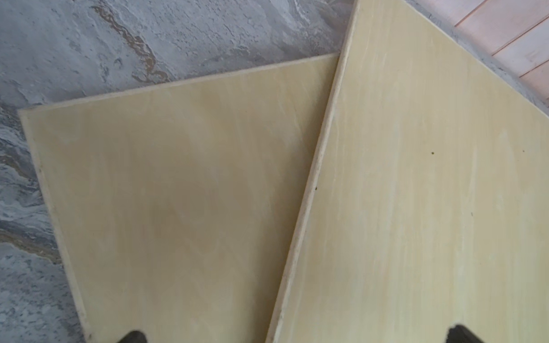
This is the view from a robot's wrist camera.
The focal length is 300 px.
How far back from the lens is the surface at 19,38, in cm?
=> 18.4 centimeters
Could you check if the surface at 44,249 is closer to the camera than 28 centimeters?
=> yes
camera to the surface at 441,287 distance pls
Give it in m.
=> 0.181 meters
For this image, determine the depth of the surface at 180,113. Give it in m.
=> 0.175 meters
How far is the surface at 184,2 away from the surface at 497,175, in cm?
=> 27.1 centimeters
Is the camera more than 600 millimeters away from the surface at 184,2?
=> no
